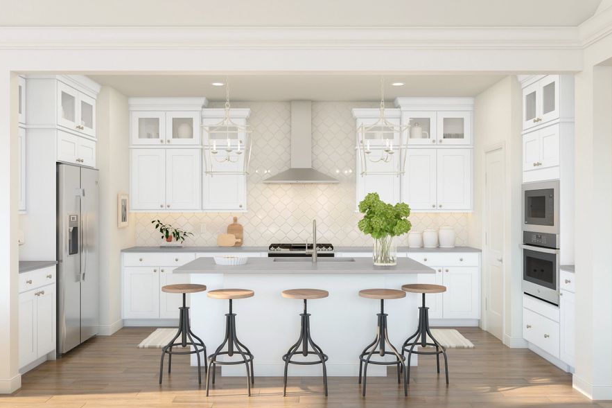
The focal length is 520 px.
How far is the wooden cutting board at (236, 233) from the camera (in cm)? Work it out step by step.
Opposite edges: (229, 224), (241, 246)
True size ~ 33.0 cm
Size in the image = sqrt((241 - 229)**2 + (246 - 224)**2) = 25 px
Distance = focal length * true size / size in the image = 520 * 33.0 / 25 = 686.4 cm
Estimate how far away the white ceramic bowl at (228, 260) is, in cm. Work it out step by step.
Opposite edges: (214, 260), (247, 261)
True size ~ 28.8 cm
Size in the image = sqrt((247 - 214)**2 + (261 - 260)**2) = 33 px
Distance = focal length * true size / size in the image = 520 * 28.8 / 33 = 453.8 cm
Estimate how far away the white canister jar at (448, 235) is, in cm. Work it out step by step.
Opposite edges: (447, 226), (447, 248)
True size ~ 27.9 cm
Size in the image = 248 - 226 = 22 px
Distance = focal length * true size / size in the image = 520 * 27.9 / 22 = 659.5 cm
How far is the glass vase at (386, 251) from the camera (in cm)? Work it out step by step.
Opposite edges: (387, 236), (386, 266)
True size ~ 26.4 cm
Size in the image = sqrt((387 - 386)**2 + (266 - 236)**2) = 30 px
Distance = focal length * true size / size in the image = 520 * 26.4 / 30 = 457.6 cm
